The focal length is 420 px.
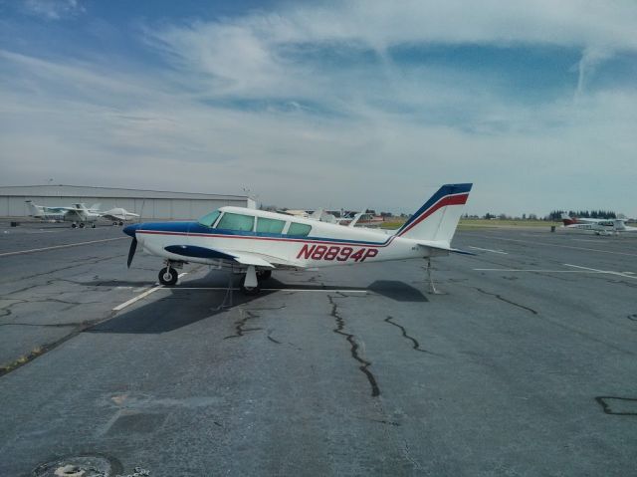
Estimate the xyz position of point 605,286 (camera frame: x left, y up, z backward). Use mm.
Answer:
(-10617, -1766, -15445)

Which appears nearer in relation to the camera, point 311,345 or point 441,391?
point 441,391

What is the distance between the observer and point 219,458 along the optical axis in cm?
385

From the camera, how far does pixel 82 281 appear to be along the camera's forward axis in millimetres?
13883

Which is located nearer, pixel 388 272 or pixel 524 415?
pixel 524 415

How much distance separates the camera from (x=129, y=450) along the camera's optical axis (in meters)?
3.96

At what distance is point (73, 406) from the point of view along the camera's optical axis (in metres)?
4.84

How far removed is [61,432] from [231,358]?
2.68m

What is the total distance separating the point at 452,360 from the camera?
6.83m

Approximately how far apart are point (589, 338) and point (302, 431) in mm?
7024

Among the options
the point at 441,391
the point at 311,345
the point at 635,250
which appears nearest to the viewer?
the point at 441,391

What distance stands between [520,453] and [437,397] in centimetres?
134

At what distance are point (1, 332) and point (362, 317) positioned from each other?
23.8ft

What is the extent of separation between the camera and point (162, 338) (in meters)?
7.73

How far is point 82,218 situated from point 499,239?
50499 mm

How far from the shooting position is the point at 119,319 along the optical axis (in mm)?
9047

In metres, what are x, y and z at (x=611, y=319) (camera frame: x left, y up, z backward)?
(-7.19, -1.98, -10.25)

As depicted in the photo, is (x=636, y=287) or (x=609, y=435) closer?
(x=609, y=435)

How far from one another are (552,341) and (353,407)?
5301 mm

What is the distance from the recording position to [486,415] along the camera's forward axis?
4875 millimetres

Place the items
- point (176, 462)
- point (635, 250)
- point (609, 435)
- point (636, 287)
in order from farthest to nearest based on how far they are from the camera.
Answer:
point (635, 250)
point (636, 287)
point (609, 435)
point (176, 462)

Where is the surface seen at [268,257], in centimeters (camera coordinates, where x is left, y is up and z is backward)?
(150, -57, -1249)

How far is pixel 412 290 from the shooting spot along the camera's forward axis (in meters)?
13.6
